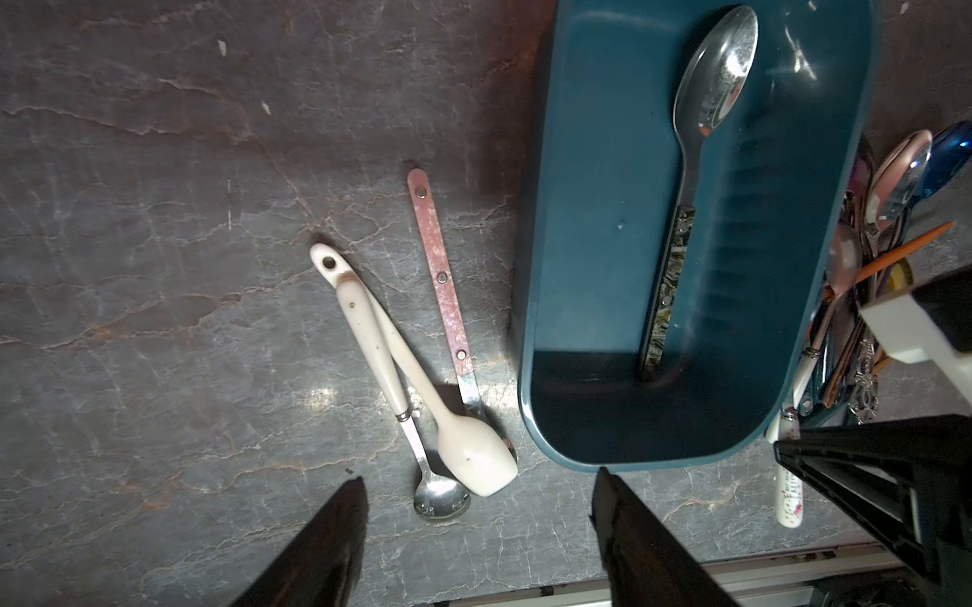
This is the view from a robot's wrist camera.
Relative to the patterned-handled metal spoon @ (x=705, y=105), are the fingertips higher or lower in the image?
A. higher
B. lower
B
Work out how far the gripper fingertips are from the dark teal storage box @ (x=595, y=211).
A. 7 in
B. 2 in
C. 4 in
A
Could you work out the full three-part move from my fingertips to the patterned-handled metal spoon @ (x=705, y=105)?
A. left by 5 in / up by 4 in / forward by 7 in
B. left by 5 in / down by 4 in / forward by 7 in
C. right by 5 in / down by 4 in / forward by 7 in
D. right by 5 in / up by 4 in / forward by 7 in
D
